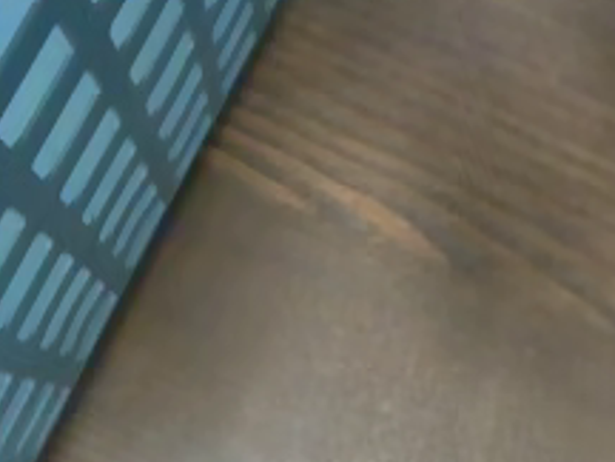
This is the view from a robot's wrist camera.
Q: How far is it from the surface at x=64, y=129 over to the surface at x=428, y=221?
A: 17.0 cm.
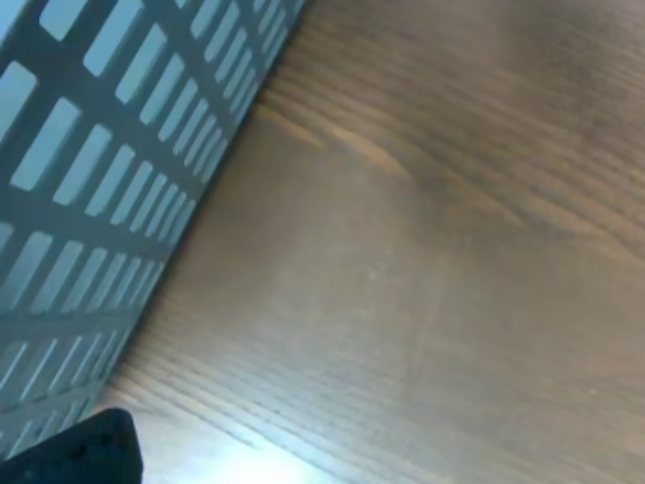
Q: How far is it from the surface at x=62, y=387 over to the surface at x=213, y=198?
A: 14.5 cm.
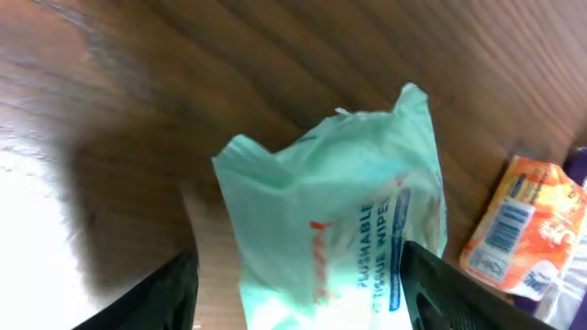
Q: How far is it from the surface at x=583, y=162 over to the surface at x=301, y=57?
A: 22.7 cm.
